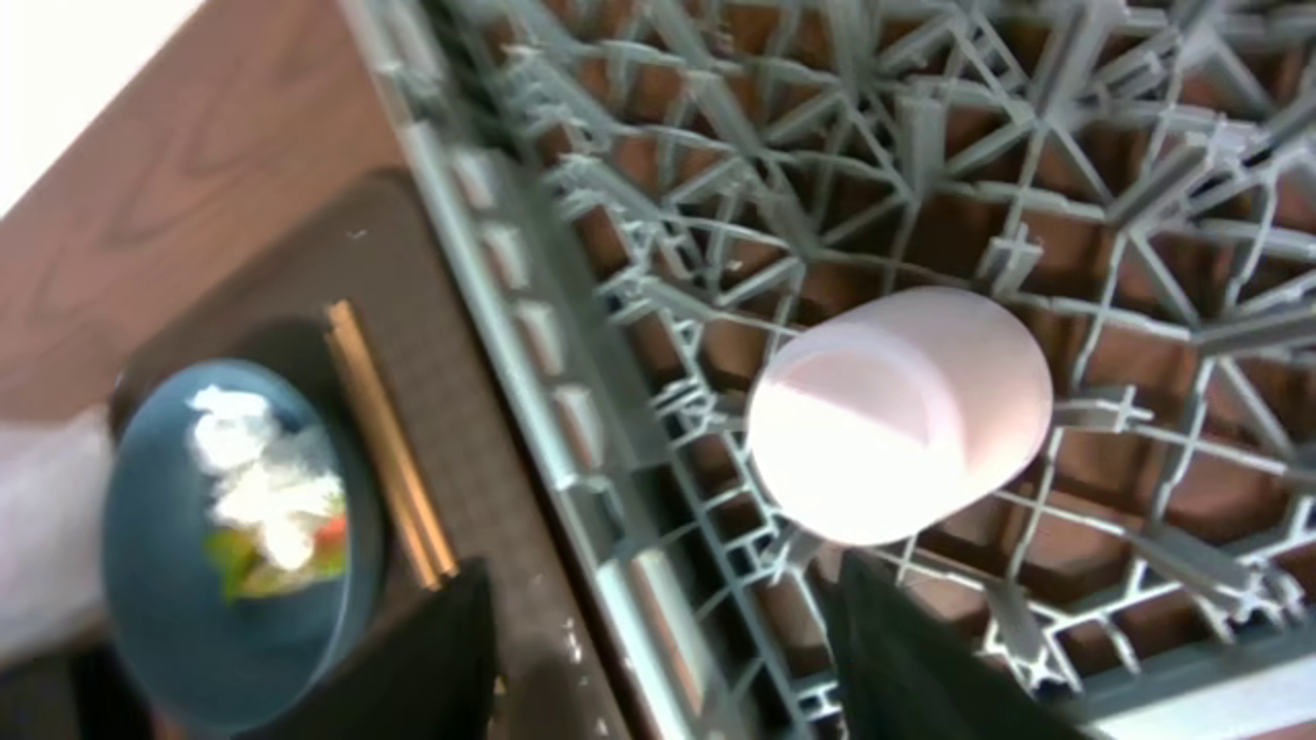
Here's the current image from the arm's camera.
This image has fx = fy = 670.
How far off is the racked pink cup from whoever took this picture?
A. 36 mm
B. 75 mm
C. 328 mm
D. 157 mm

D

Any idea how wide the racked pink cup is?
A. 54 mm
B. 22 mm
C. 34 mm

A

